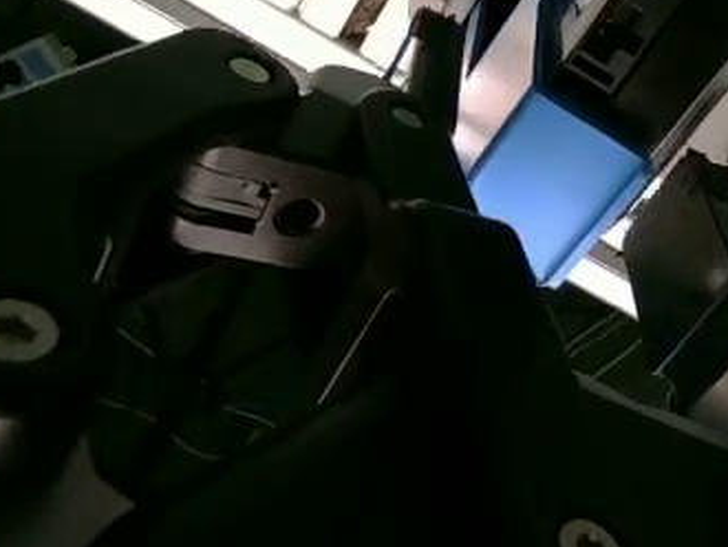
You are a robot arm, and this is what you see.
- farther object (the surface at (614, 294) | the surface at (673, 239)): the surface at (614, 294)
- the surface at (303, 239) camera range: 0.105 m
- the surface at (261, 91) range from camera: 0.102 m
